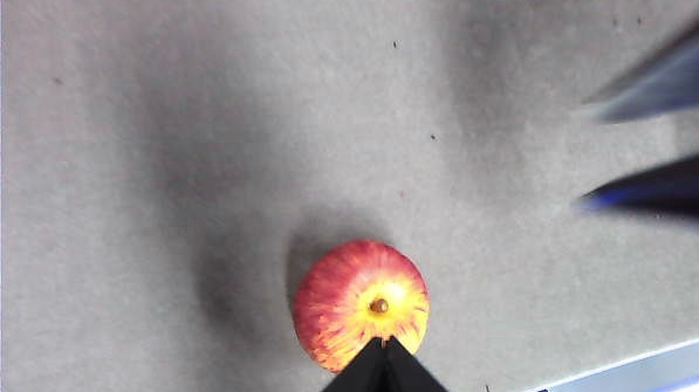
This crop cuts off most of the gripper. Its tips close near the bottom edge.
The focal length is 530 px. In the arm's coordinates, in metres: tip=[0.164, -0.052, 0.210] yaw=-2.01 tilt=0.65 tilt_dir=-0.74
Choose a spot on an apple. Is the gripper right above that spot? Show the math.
Apple: at (363, 293)
Going straight down, the gripper lands at: (310, 382)
Gap right in the image ≈ 0.024 m
Gap up in the image ≈ 0.048 m
Image right, in the arm's axes = (cos(yaw), sin(yaw)) = (cos(-2.01), sin(-2.01)) = (-0.425, -0.905)
Image up, in the arm's axes = (-sin(yaw), cos(yaw)) = (0.905, -0.425)
Move = gap right × image right + gap up × image up = 0.024 × (-0.425, -0.905) + 0.048 × (0.905, -0.425) = (0.033, -0.042) m
Target = tip + move = (0.164, -0.052) + (0.033, -0.042) = (0.197, -0.094) m
Distance to move = √(0.033² + (-0.042)²) = 0.053 m
Lined up (within 0.02 m)? 0.053 ≥ 0.02, so no
